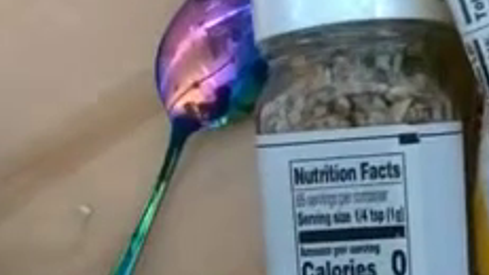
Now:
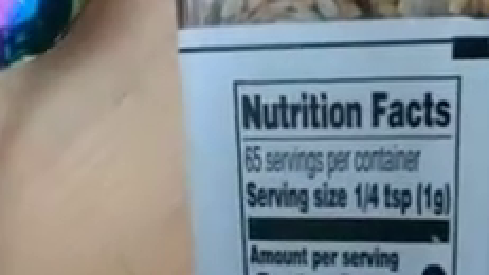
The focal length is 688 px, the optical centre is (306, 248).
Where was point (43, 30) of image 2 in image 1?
[230, 105]
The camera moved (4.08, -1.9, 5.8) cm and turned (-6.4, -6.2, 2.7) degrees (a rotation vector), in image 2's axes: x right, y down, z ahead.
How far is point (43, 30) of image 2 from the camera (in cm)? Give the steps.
In image 1: (230, 105)
Lens distortion: small
With the camera's turn undone = (230, 105) rotated by (6.4, 6.2, -2.7) degrees = (295, 26)
Parallax in x = 295 - 43 = 252 px
Pixels from centre = 295 - 306 = -11 px
Depth = (focal length · move right - pixels from centre · move ahead) / parallax = (688 · 4.08 - (-11) · 5.8) / 252 = (2807.04 - (-63.8)) / 252 = 2870.84 / 252 = 11.4 cm
